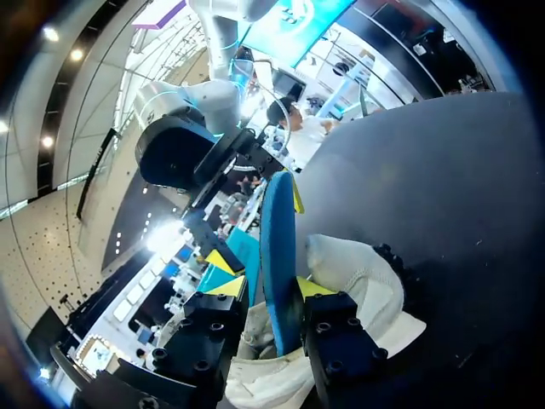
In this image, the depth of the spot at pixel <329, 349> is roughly 0.05 metres.
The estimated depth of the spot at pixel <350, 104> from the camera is 3.24 metres.
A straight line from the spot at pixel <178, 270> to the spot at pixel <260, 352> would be 6.32 metres long.
